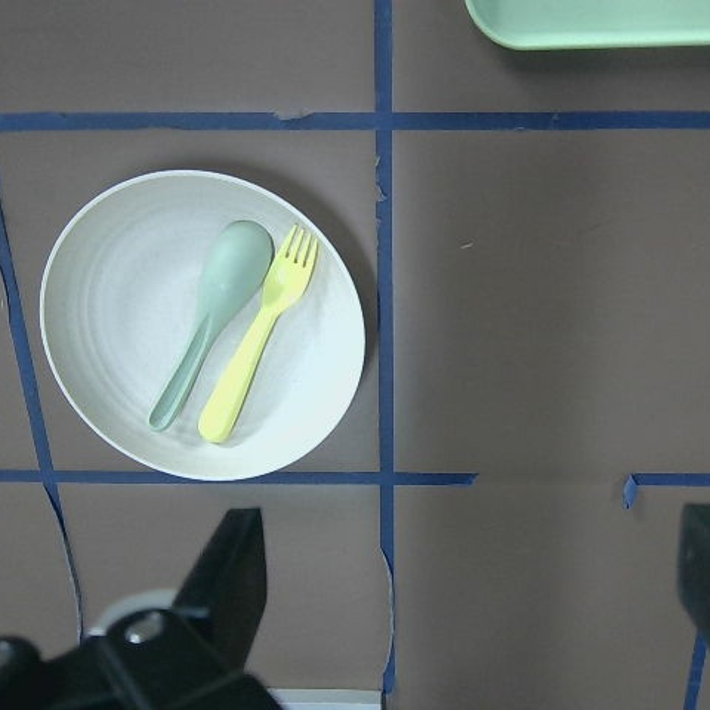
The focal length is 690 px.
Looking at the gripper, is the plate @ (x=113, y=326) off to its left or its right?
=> left
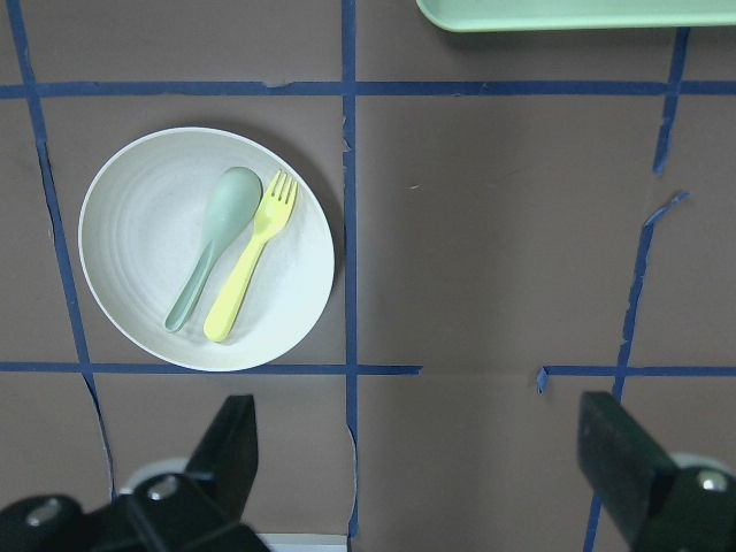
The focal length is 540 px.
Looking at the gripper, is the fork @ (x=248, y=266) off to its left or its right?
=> left
